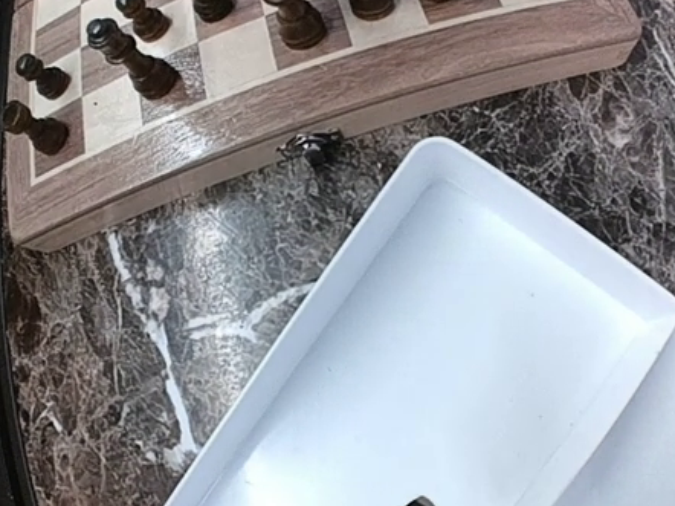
dist the surface at <232, 141> to the surface at <544, 98> (inches): 5.0
the surface at <232, 141> camera range (inches): 7.7
the surface at <455, 97> camera range (inches): 7.8
range the surface at <510, 422> to the surface at <387, 344> (inches): 2.1
the surface at <46, 382> distance from the surface at <11, 364> (inches): 1.1
depth of the surface at <510, 422> (inches): 6.9
